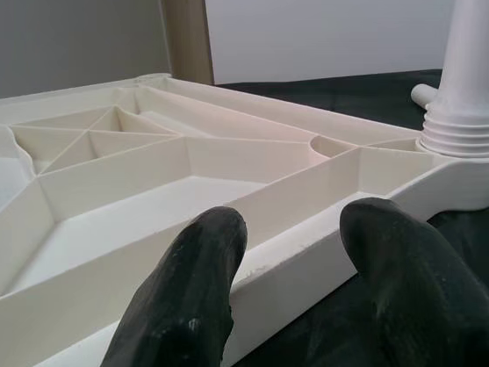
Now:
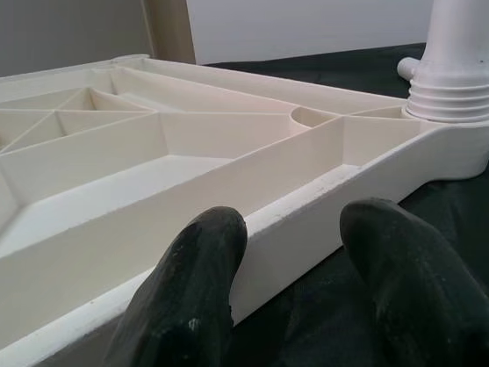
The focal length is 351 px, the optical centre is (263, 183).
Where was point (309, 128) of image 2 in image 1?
[327, 158]
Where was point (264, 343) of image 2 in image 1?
[285, 363]
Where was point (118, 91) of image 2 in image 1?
[141, 110]
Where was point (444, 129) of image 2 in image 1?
[456, 163]
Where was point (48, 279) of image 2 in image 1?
[93, 296]
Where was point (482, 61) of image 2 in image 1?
out of view
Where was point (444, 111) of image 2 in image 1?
[456, 146]
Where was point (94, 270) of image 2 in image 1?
[131, 289]
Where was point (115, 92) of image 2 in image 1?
[139, 111]
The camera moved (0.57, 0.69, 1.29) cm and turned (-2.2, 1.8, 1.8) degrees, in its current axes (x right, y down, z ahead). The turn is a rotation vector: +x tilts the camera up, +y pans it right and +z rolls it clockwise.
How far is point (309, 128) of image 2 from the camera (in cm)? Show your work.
Same point in image 1: (327, 158)
Lens distortion: small
Without the rotation = (327, 158) rotated by (2.2, -1.8, -1.8) degrees = (315, 143)
Disparity in y = 143 - 128 = 15 px
Pixels from centre = 143 - 183 = -40 px
Depth = (focal length * move down - pixels from centre * move ahead) / disparity = (351 * 0.69 - (-40) * 1.29) / 15 = (242.19 - (-51.6)) / 15 = 293.79 / 15 = 19.6 cm
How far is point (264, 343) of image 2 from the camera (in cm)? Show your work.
Same point in image 1: (285, 363)
Lens distortion: small
Without the rotation = (285, 363) rotated by (2.2, -1.8, -1.8) degrees = (279, 345)
Disparity in x = 279 - 264 = 15 px
Pixels from centre = 279 - 263 = 16 px
Depth = (focal length * move right - pixels from centre * move ahead) / disparity = (351 * 0.57 - 16 * 1.29) / 15 = (200.07 - 20.64) / 15 = 179.43 / 15 = 12.0 cm
